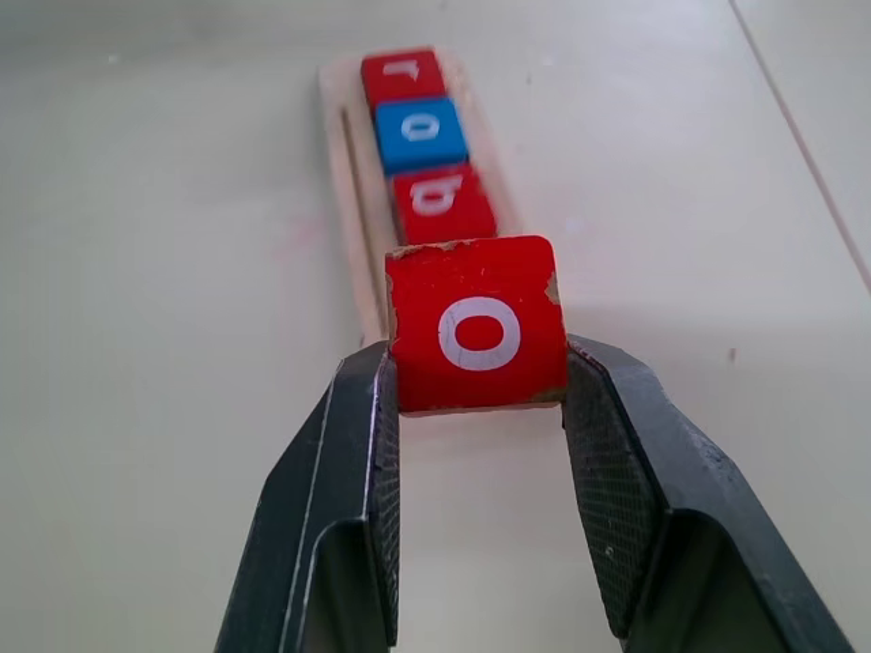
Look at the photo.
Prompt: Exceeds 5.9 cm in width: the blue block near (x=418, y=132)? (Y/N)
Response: N

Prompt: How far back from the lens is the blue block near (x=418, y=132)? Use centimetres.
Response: 20.2 cm

